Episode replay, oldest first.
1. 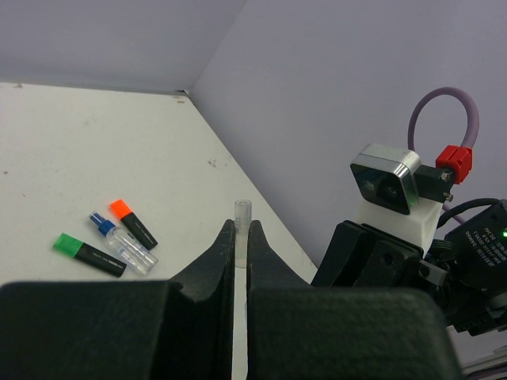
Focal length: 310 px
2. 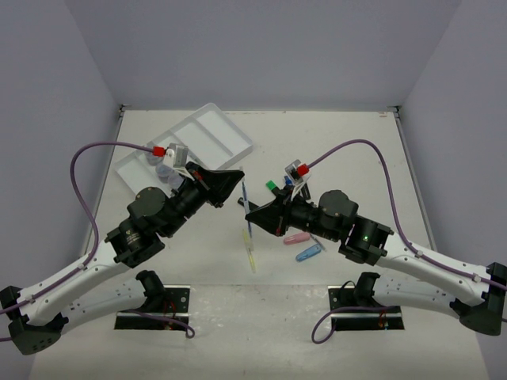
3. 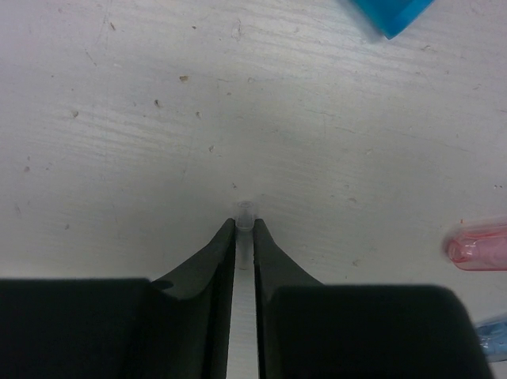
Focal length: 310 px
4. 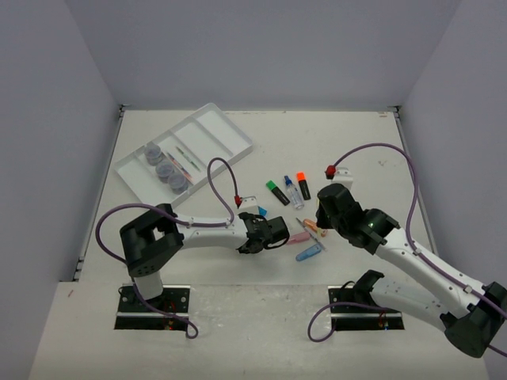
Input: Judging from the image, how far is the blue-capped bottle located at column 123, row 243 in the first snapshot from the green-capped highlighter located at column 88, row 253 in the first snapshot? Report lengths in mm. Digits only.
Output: 52
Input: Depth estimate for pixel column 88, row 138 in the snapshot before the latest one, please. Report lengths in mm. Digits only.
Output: 137
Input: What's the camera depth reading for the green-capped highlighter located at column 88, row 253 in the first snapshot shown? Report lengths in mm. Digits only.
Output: 453
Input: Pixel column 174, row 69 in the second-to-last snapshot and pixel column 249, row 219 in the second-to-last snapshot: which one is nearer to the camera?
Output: pixel column 174, row 69 in the second-to-last snapshot
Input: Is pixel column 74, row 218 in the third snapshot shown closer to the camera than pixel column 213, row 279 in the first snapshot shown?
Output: No
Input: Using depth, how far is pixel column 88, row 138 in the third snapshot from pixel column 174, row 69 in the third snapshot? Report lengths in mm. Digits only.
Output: 50
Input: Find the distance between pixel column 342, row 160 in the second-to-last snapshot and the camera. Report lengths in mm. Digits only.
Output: 142
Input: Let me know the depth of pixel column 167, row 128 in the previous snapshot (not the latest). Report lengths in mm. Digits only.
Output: 136
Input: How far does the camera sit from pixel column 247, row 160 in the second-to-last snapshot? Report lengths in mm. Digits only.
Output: 141
